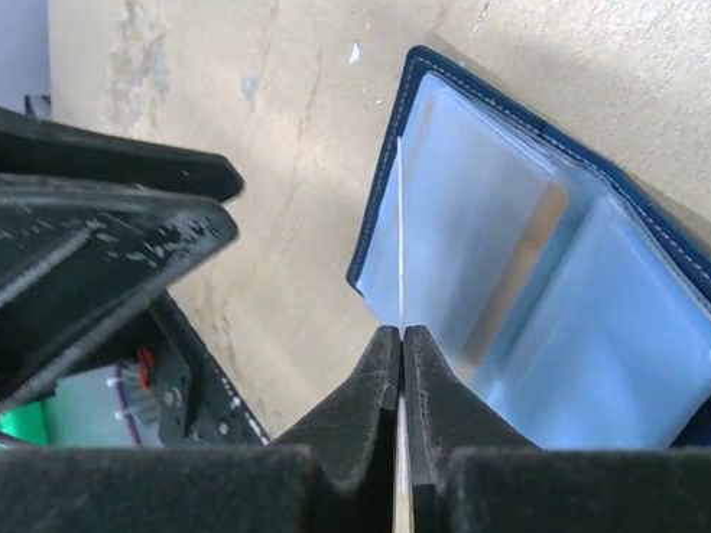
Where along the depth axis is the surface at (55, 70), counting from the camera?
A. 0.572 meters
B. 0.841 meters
A. 0.572 meters
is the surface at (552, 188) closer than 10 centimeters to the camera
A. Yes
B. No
B. No
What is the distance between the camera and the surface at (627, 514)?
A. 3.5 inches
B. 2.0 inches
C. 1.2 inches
C. 1.2 inches
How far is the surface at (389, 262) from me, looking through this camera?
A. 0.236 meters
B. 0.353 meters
A. 0.236 meters
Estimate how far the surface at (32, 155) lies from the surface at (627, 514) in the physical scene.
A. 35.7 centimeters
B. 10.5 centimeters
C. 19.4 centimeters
C. 19.4 centimeters
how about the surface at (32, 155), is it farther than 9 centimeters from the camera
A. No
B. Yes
B. Yes
